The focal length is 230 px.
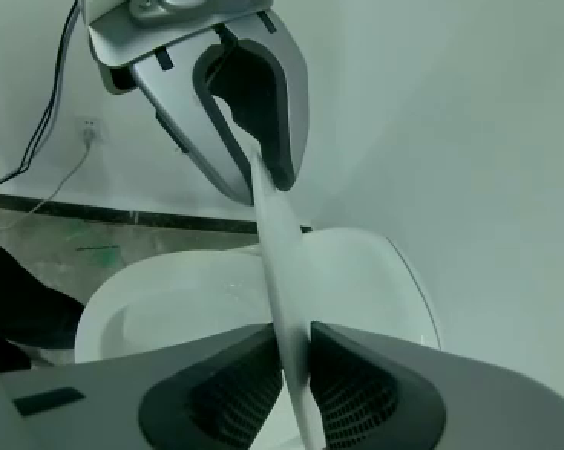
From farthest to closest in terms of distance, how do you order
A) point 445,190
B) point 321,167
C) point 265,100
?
point 321,167 > point 445,190 > point 265,100

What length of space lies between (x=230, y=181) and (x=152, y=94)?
0.202 ft

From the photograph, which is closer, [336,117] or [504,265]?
[504,265]

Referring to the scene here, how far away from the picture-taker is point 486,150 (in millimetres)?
458

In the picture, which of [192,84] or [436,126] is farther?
[436,126]

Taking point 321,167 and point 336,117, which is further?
point 321,167

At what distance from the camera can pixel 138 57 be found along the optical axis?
0.089 meters

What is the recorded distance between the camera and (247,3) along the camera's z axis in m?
0.100

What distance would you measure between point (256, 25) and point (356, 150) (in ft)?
2.500

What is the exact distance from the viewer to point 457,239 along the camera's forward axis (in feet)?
1.751

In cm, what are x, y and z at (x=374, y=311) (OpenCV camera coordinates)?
(16.9, 16.2, 39.6)

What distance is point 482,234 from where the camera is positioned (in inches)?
18.55

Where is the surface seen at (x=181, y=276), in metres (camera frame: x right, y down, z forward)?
(-0.197, 0.101, 0.436)

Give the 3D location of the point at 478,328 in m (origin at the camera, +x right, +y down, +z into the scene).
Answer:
(0.494, 0.272, 0.448)

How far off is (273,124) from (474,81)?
2.386ft

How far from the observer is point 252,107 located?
16.1cm

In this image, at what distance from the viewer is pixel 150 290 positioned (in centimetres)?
39.6

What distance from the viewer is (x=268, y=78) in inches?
5.19

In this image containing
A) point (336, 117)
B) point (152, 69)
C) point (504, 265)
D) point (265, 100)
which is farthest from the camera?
point (336, 117)

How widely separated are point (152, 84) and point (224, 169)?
0.058m

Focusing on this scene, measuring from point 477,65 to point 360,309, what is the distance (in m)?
0.748

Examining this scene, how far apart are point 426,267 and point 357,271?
1.082 ft

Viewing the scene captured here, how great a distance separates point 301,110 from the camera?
136mm
